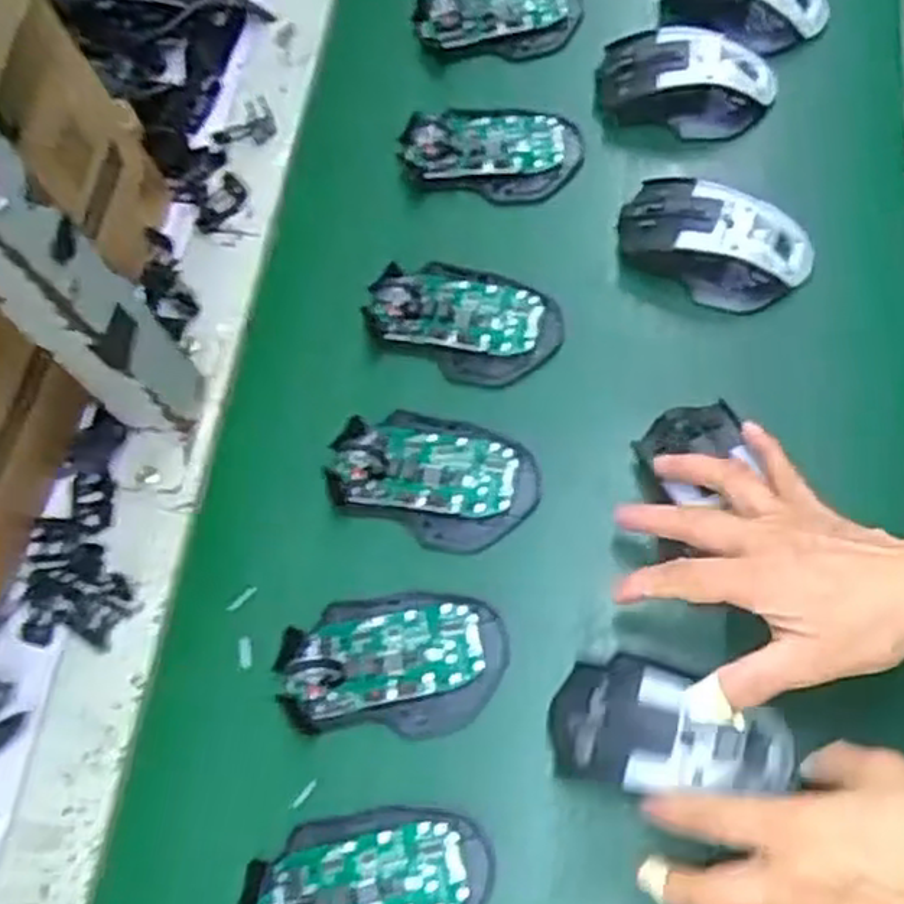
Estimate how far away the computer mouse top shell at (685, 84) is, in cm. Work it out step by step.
Opposite edges: (598, 66), (774, 102)
Real size ≈ 11.7 cm
Size in the image = √((774 − 598)² + (102 − 66)²) = 180 px
Focal length ≈ 980 px
Depth = focal length × real size ÷ size in the image = 980 × 11.7 ÷ 180 = 63.7 cm
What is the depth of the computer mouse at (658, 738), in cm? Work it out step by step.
Opposite edges: (549, 705), (797, 773)
Real size ≈ 12.4 cm
Size in the image = √((797 − 549)² + (773 − 705)²) = 257 px
Depth = focal length × real size ÷ size in the image = 980 × 12.4 ÷ 257 = 47.3 cm
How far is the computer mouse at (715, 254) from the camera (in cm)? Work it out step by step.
Opposite edges: (622, 206), (805, 283)
Real size ≈ 11.9 cm
Size in the image = √((805 − 622)² + (283 − 206)²) = 199 px
Depth = focal length × real size ÷ size in the image = 980 × 11.9 ÷ 199 = 58.6 cm
